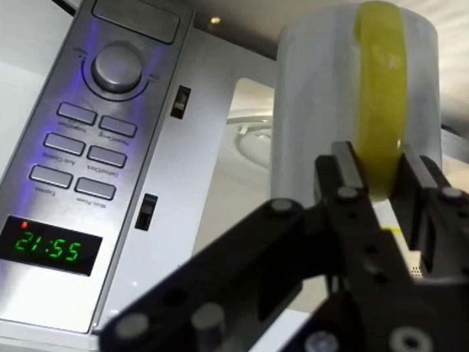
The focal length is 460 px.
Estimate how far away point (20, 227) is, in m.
0.270
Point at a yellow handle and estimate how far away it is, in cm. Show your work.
Position in the image: (379, 26)
Opposite edges: (379, 199), (380, 1)
Size in the image = √((380 − 379)² + (199 − 1)²) = 198 px
Real size ≈ 7.3 cm
Depth = focal length × real size / size in the image = 460 × 7.3 / 198 = 17.0 cm
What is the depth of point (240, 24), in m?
0.397
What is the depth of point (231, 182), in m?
0.648
